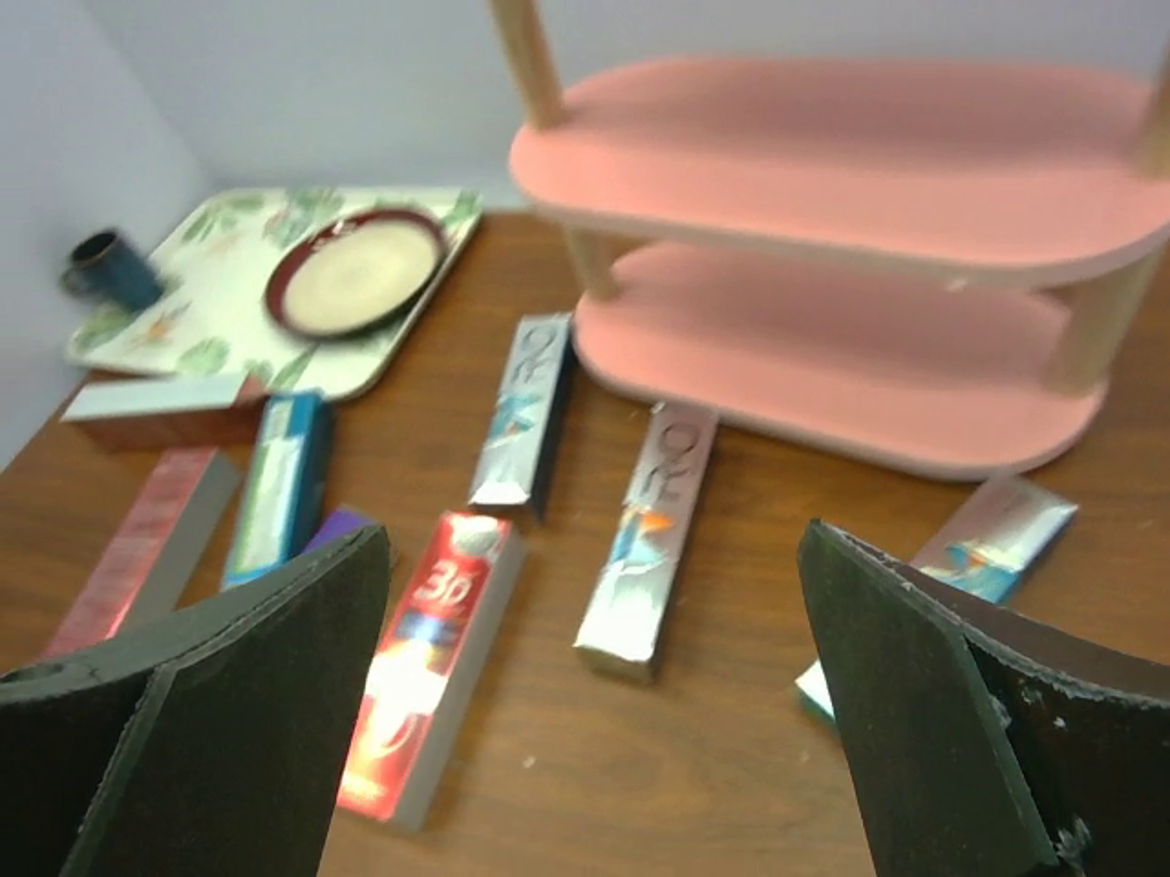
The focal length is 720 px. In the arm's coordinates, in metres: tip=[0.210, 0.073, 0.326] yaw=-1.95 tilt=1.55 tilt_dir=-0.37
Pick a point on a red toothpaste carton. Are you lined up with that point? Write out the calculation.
Red toothpaste carton: pixel (441, 631)
Spot straight below the gripper: (735, 835)
Offset right in the image ≈ -0.172 m
Offset up in the image ≈ 0.119 m
Image right, in the arm's axes = (cos(yaw), sin(yaw)) = (cos(-1.95), sin(-1.95)) = (-0.370, -0.929)
Image up, in the arm's axes = (-sin(yaw), cos(yaw)) = (0.929, -0.370)
Move = offset right × image right + offset up × image up = -0.172 × (-0.370, -0.929) + 0.119 × (0.929, -0.370) = (0.174, 0.116) m
Target = tip + move = (0.210, 0.073) + (0.174, 0.116) = (0.384, 0.189) m
Length of the move = √(0.174² + 0.116²) = 0.209 m
Lined up (within 0.02 m)? 0.209 ≥ 0.02, so no
